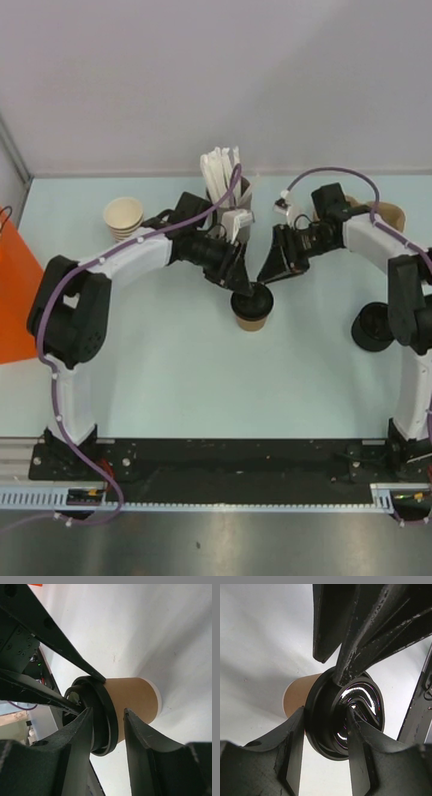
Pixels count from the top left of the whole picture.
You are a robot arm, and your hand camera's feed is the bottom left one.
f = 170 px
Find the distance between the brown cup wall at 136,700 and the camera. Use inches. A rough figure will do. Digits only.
7

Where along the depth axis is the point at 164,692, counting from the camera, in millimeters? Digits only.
216

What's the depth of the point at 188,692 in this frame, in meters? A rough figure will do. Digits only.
0.19

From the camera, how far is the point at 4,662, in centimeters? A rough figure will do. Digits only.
15

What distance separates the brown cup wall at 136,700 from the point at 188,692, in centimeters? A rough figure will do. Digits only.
6

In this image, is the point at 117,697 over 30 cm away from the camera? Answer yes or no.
No.

